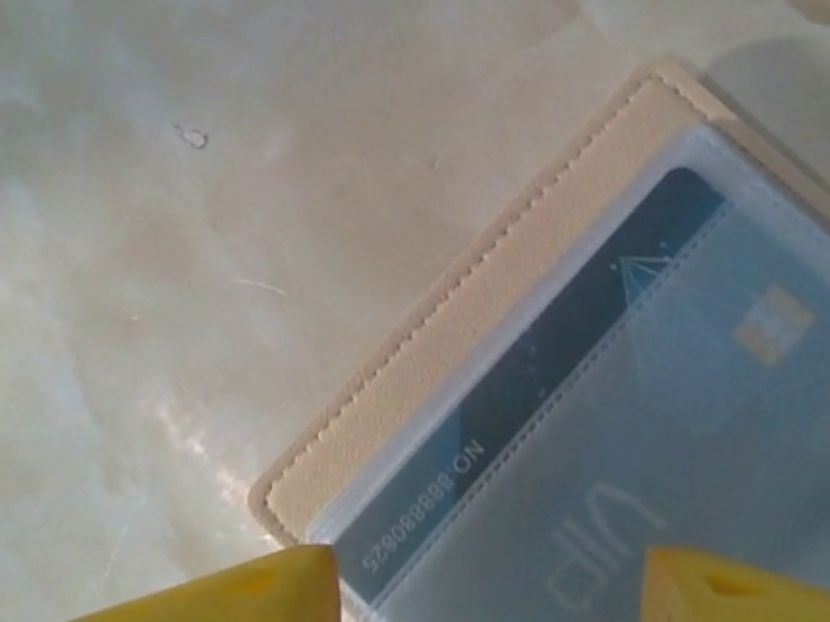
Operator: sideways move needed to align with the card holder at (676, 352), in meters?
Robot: 0.028 meters to the right
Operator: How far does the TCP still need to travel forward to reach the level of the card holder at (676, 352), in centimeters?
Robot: 3.2 centimeters
